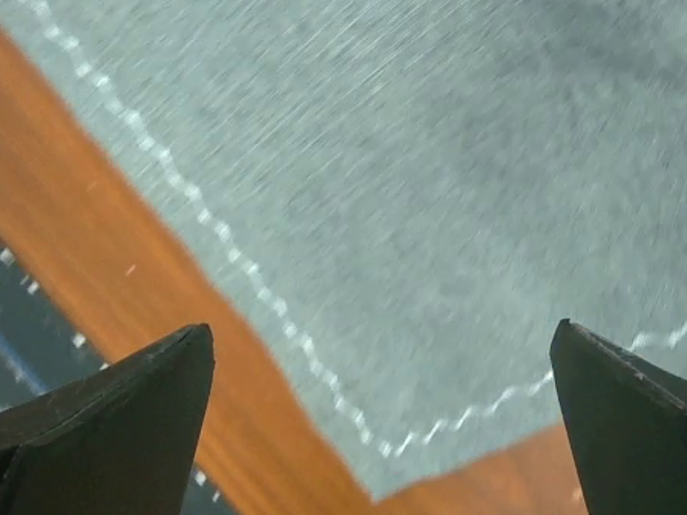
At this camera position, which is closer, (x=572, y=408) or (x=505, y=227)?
(x=572, y=408)

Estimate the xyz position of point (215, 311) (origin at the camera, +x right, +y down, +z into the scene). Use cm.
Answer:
(-6.8, 2.9, 32.9)

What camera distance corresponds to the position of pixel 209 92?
10.86 inches

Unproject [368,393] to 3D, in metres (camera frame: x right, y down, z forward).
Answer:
(0.013, 0.069, 0.307)

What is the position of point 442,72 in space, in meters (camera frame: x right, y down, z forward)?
(0.038, -0.071, 0.232)

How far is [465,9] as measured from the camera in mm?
220

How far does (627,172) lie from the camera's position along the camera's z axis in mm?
218

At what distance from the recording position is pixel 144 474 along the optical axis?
111mm

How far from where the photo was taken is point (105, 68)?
0.29 meters

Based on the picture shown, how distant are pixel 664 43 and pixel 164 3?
7.99 inches

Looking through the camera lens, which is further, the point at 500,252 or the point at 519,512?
the point at 519,512

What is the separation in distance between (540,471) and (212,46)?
24.9 centimetres

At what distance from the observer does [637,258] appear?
0.23m

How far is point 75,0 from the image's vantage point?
0.936 ft

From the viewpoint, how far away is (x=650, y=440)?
0.303 ft

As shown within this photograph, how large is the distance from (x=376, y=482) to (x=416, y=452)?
0.04m

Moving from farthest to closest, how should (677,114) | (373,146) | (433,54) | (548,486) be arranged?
(548,486) > (373,146) > (433,54) > (677,114)

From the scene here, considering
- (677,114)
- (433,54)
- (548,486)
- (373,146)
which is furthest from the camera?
(548,486)

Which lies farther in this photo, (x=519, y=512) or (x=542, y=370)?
(x=519, y=512)

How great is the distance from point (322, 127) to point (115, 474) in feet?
0.61

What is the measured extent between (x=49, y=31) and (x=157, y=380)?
0.25m

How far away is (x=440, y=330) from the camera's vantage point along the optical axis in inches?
10.89

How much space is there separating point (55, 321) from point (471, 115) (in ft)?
0.94
